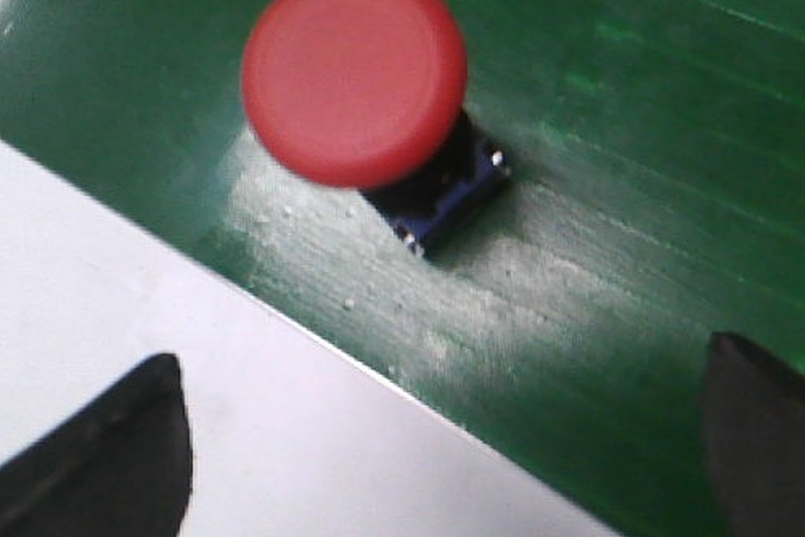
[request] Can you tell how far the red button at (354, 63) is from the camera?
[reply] 12.4 cm
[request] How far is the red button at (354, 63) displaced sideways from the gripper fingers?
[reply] 1.6 cm to the left
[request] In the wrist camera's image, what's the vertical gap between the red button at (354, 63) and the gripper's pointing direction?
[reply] 4.6 cm up
